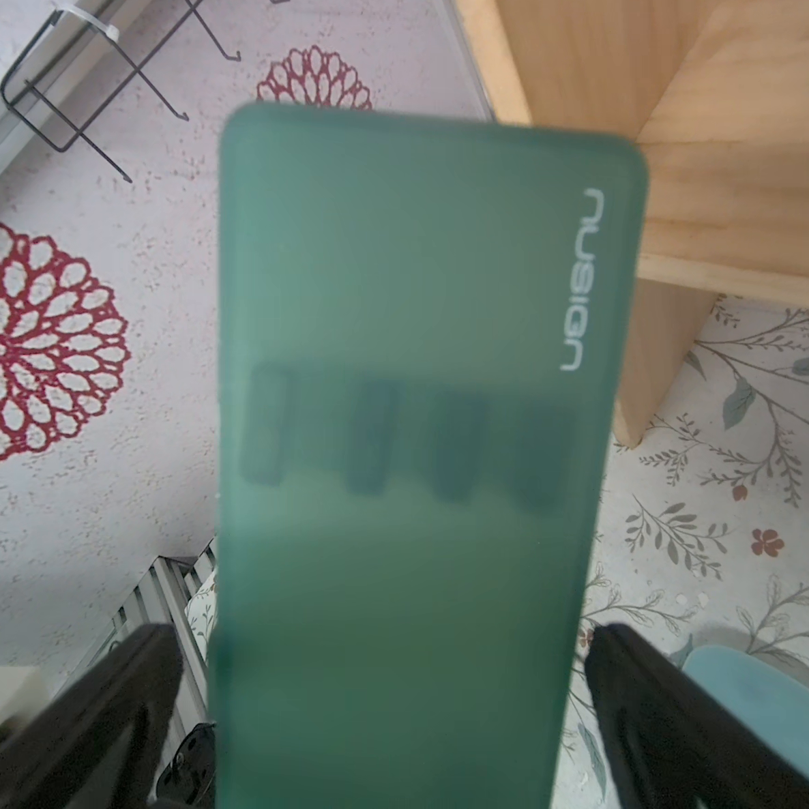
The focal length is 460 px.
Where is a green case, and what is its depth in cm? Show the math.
Location: (427, 250)
Endpoints: (220, 456), (603, 464)
Apparent size = √((603 - 220)² + (464 - 456)²) = 383 px
Real size ≈ 7.3 cm
Distance = focal length × real size / apparent size = 460 × 7.3 / 383 = 8.8 cm
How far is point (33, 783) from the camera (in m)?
0.06
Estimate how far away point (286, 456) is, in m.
0.09
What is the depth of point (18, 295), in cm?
41.0
